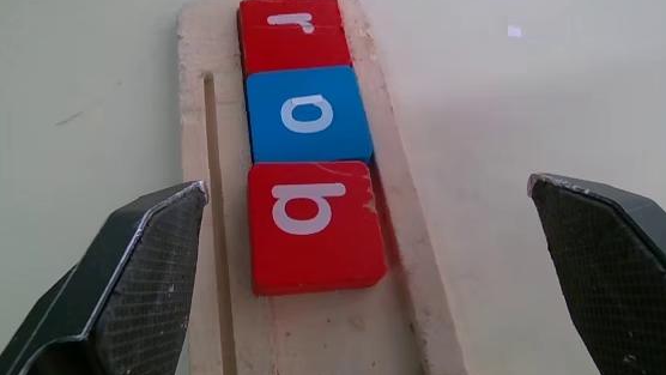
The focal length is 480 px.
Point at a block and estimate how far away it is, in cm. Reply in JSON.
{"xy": [315, 228], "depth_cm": 10.6}
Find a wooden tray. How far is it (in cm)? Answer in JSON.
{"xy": [350, 372], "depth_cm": 10.1}
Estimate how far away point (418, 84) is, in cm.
14.1
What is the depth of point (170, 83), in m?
0.14
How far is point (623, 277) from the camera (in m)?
0.07
